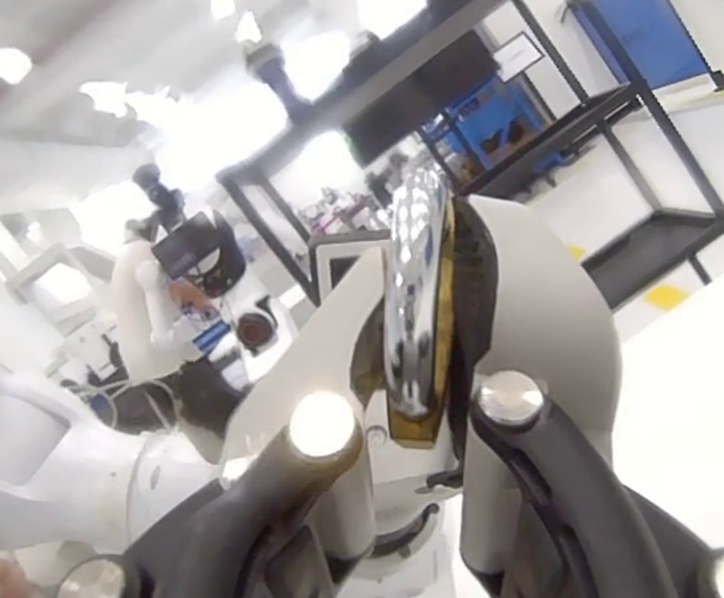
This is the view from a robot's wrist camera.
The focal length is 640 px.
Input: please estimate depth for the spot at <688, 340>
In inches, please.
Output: approx. 21.7in
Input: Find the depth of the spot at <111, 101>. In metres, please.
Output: approx. 5.912m
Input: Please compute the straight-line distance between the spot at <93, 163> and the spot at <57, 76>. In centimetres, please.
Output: approx. 92.6cm
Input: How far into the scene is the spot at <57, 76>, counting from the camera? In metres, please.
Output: approx. 5.596m
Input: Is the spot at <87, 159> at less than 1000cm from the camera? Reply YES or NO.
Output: YES
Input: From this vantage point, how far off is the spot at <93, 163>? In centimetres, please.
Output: approx. 630.6cm
